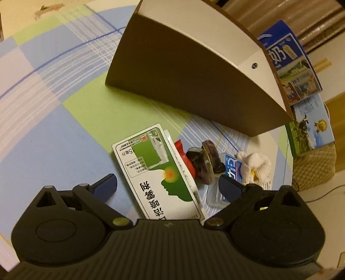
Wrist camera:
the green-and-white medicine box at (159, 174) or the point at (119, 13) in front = green-and-white medicine box at (159, 174)
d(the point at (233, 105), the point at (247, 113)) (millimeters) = 40
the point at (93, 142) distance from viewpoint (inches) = 6.8
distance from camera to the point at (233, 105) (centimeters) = 23.5
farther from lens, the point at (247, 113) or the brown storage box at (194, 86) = point at (247, 113)
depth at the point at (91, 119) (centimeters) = 17.8
